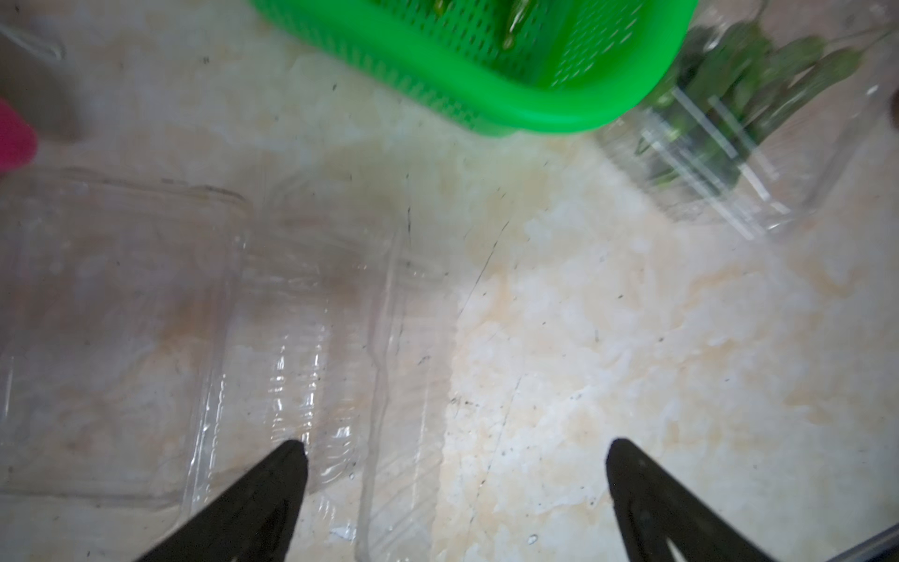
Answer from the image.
(1) Quick one: lateral offset from the jaws to the green basket at 376,32, in millimetres? Format: JSON Count left as positive.
Solution: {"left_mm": 28}
(2) Which side would I find the container at 794,168 on relative to my fingers, left or right? Format: JSON
Solution: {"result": "right"}
(3) How far ahead along the tool axis is the container at 794,168 from the TCP, in millimetres? Format: JSON
Solution: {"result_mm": 202}
(4) For this image, determine the depth of the green basket at 376,32. Use millimetres. Format: JSON
Solution: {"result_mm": 115}
(5) Hand frame: the green basket at 376,32's up/down offset from the tool axis, in millimetres? Format: JSON Use signs: + is up.
Solution: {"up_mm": 111}
